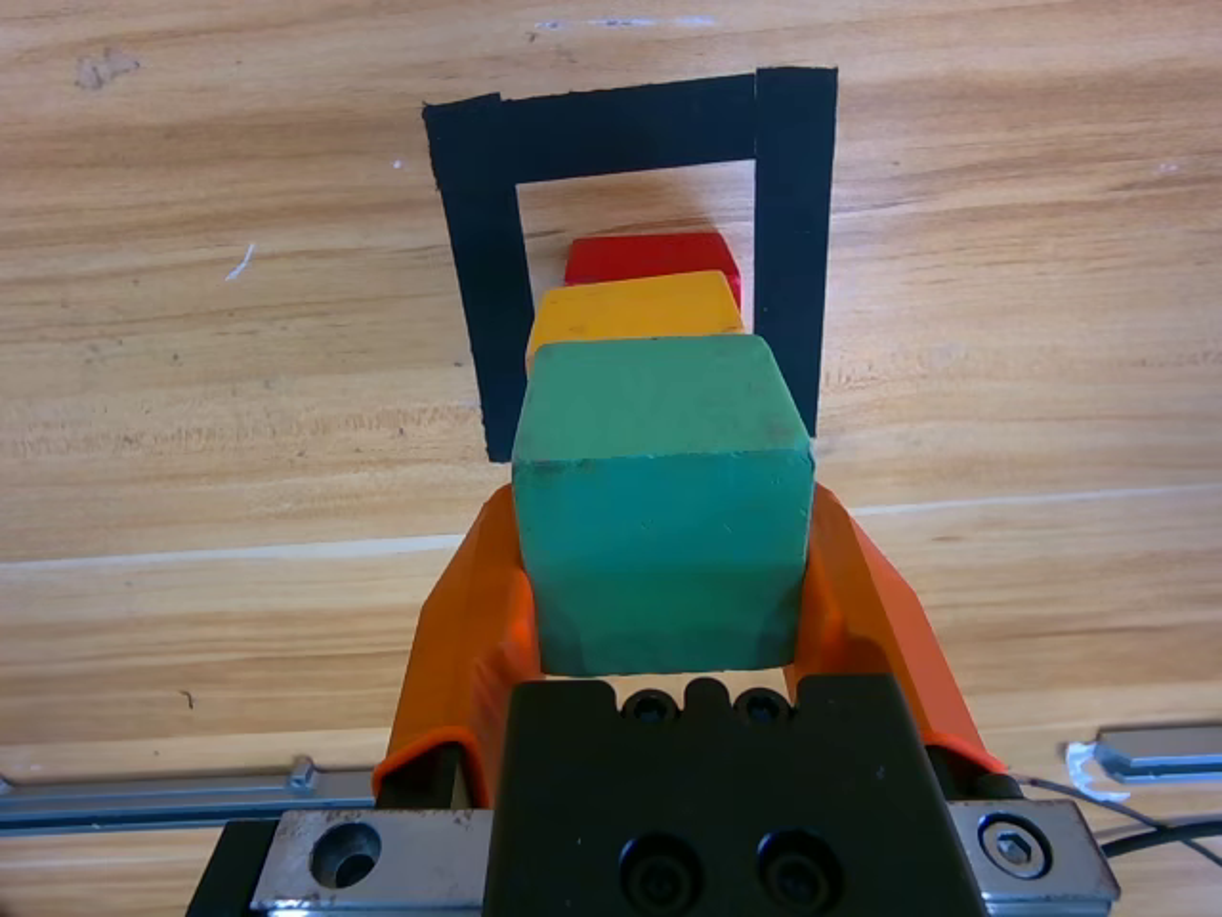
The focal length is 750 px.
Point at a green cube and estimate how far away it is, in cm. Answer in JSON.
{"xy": [657, 499], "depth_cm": 10.5}
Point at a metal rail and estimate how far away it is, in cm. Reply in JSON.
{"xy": [153, 801], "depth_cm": 30.8}
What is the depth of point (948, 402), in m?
0.226
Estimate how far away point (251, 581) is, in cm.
26.4
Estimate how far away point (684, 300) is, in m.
0.153
